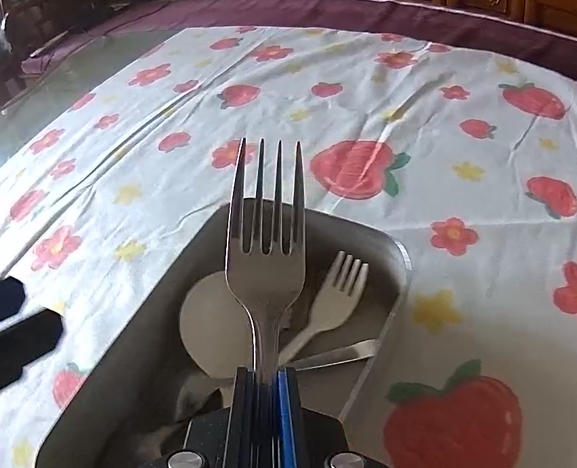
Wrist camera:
(1) From the camera's point of view, how much farther is the point at column 557, row 90 than the point at column 331, row 383, in centimeters? Leave out the unit.
Solution: 19.0
(2) The point at column 171, row 210 and the point at column 505, row 7: which one is nearer to the camera?
Solution: point at column 171, row 210
(3) How far from the point at column 505, row 7 is the point at column 171, row 210, in centimeters? Leave out the unit.
Solution: 105.6
